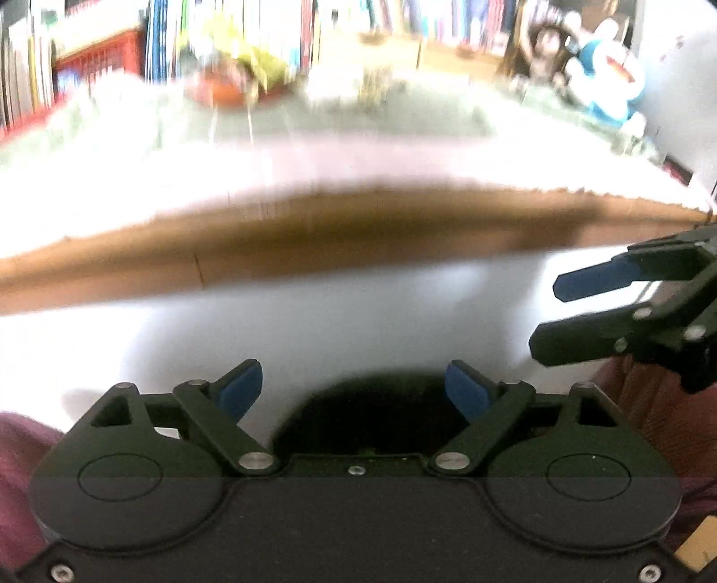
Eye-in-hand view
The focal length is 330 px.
What's the camera depth reading for the spot at pixel (432, 246) (mm)? Use a full sentence. Answer: The camera's distance to the spot at pixel (432, 246) comes out to 239 mm.
Please report how much more distance separates the camera from the spot at pixel (557, 58) than from the spot at pixel (313, 170). (in mm) Use a full sentence. Answer: From the camera, the spot at pixel (557, 58) is more distant than the spot at pixel (313, 170) by 343 mm.
Give me the direct distance from the spot at pixel (581, 120) to the spot at pixel (512, 289). (in mm) Use a full sentence. Answer: The vector from the spot at pixel (581, 120) to the spot at pixel (512, 289) has a length of 444 mm.
What distance separates the spot at pixel (295, 482) from the camera (mm)? Use a full sentence. Answer: Seen from the camera, the spot at pixel (295, 482) lies at a depth of 52 mm.
The spot at pixel (512, 289) — depth (mm)? Use a full sentence. Answer: In camera coordinates, the spot at pixel (512, 289) has a depth of 344 mm.
